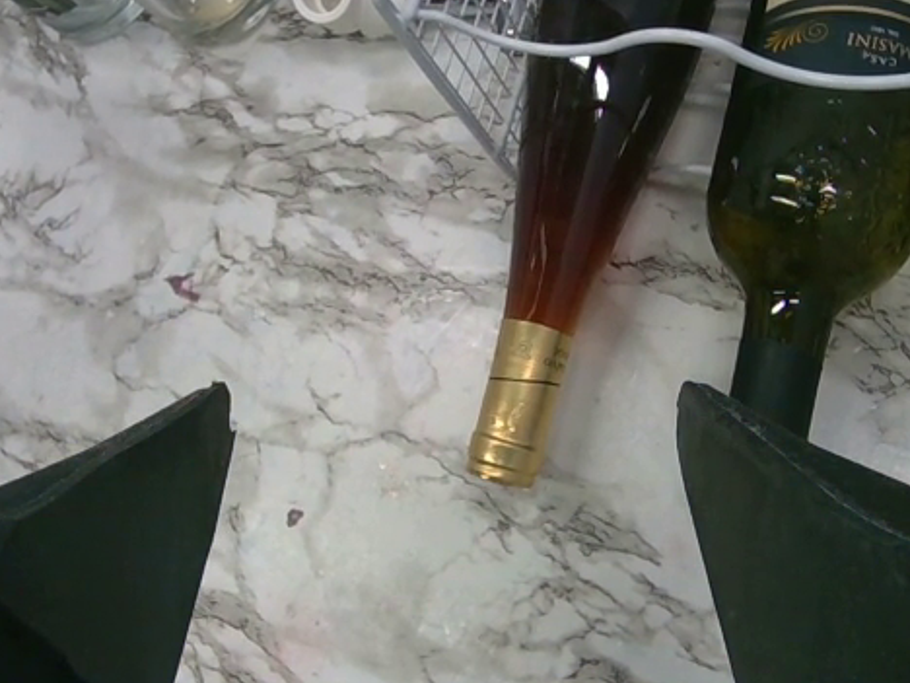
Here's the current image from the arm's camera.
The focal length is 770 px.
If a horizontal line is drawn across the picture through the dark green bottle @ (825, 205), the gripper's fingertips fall below it.
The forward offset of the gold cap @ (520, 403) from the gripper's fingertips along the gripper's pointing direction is 7.9 cm.
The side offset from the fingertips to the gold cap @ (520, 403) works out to 2.1 cm right.
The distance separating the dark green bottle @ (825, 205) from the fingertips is 16.7 cm.
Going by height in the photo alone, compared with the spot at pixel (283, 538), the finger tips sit higher.
